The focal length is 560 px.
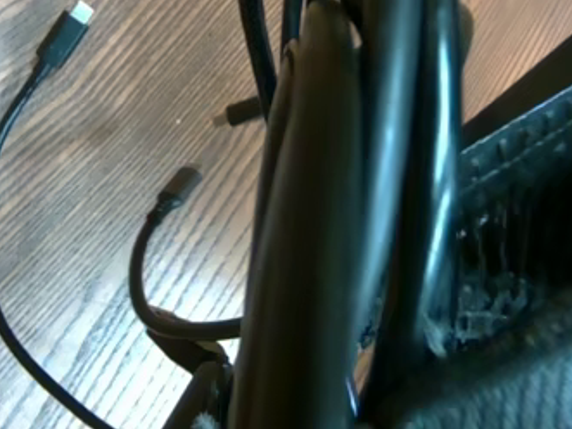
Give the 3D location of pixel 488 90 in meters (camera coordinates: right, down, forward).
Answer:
(0.160, -0.098, 0.450)

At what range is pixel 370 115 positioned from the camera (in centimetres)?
6.1

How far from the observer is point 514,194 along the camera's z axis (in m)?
0.092

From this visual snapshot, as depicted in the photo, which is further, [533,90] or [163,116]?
[163,116]

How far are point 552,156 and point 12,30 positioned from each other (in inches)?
8.91

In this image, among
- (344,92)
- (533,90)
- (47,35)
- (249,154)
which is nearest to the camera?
(344,92)

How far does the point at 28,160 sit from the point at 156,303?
0.097 metres

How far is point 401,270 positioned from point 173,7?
252 millimetres

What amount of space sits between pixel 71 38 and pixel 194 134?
0.253 ft

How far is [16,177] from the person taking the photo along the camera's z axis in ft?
0.794

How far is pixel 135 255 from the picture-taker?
280mm

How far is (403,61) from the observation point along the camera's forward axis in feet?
0.203

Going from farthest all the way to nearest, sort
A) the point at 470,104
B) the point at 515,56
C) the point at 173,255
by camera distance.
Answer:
the point at 515,56 → the point at 470,104 → the point at 173,255

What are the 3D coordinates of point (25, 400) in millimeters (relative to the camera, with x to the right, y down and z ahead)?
(-121, 86, 256)

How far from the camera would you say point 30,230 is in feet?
0.815

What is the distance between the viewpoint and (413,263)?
0.207ft

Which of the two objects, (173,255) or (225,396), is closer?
(225,396)

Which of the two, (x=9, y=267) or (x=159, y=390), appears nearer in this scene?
(x=9, y=267)

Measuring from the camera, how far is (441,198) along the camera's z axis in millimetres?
64

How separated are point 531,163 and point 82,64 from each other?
220 mm

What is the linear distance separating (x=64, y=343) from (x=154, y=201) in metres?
0.081

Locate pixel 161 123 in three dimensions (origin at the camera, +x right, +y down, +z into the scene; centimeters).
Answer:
(-6.3, -4.6, 28.2)

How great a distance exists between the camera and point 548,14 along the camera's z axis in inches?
19.36
